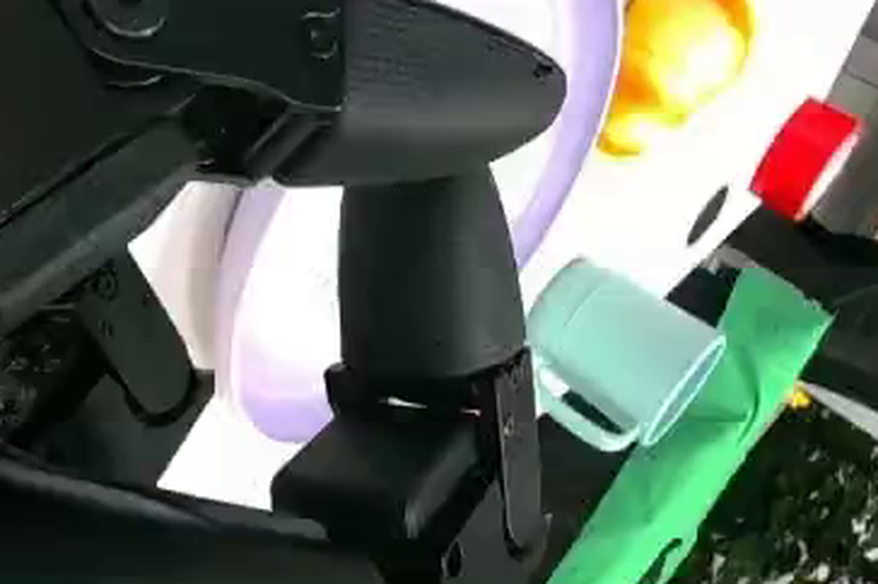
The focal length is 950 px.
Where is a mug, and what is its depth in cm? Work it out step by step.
Pixel: (635, 355)
Edges: (572, 429), (648, 295)
Apparent size = sqrt((648 - 572)^2 + (429 - 295)^2) = 154 px
Real size ≈ 8.9 cm
Distance from the camera = focal length * real size / apparent size = 950 * 8.9 / 154 = 54.9 cm
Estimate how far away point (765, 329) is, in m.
1.162
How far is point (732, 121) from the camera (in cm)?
64.4
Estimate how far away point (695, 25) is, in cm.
39.4
